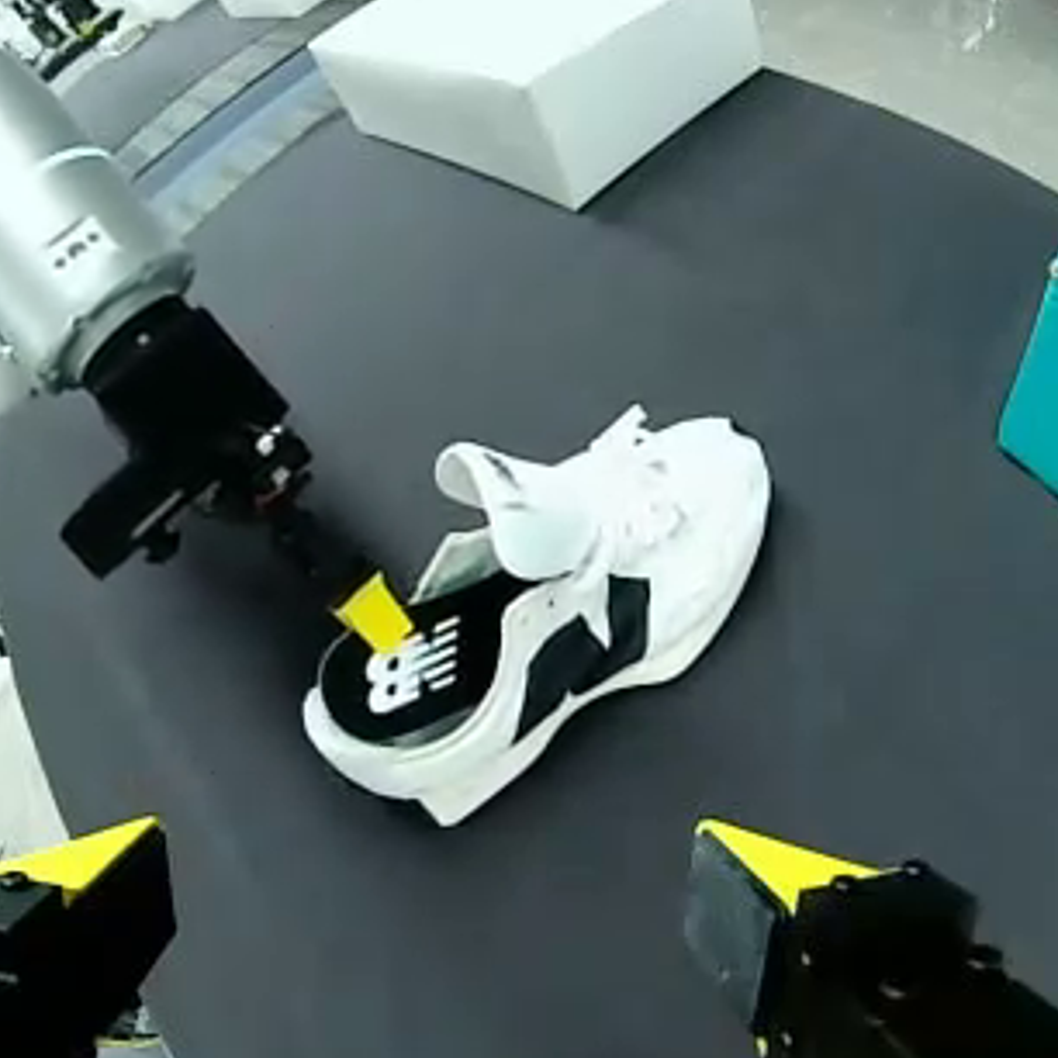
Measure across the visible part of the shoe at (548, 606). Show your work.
True size ≈ 14.4 cm
Edge pixels: (443, 547), (672, 677)
Size in the image = √((672 − 443)² + (677 − 547)²) = 263 px
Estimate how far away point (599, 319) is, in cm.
51.5
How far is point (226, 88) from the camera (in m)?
1.09
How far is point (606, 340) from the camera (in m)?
0.50
